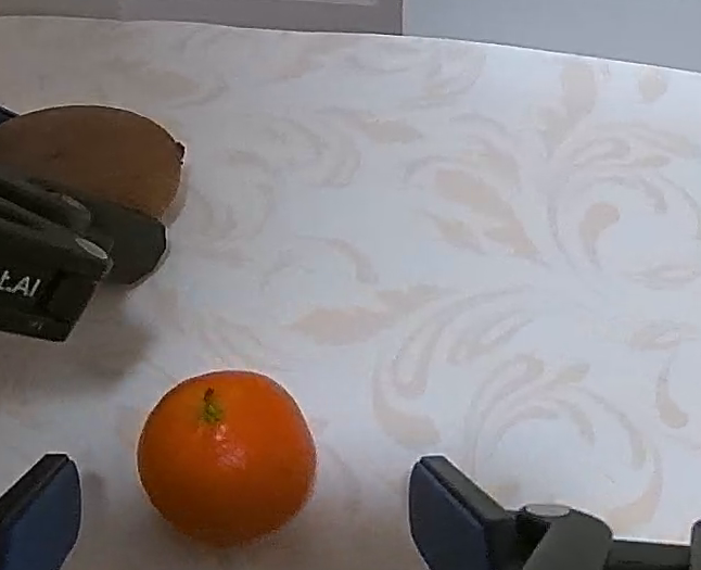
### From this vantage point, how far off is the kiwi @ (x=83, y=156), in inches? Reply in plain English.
The kiwi @ (x=83, y=156) lies at roughly 7.9 in from the camera.

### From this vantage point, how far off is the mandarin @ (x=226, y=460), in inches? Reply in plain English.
The mandarin @ (x=226, y=460) lies at roughly 6.1 in from the camera.

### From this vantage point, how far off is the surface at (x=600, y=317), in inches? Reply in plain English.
The surface at (x=600, y=317) lies at roughly 8.1 in from the camera.

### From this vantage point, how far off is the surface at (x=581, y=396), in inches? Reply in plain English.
The surface at (x=581, y=396) lies at roughly 7.6 in from the camera.

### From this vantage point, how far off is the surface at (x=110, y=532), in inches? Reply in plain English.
The surface at (x=110, y=532) lies at roughly 6.7 in from the camera.

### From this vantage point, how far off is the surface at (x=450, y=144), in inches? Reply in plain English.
The surface at (x=450, y=144) lies at roughly 9.6 in from the camera.

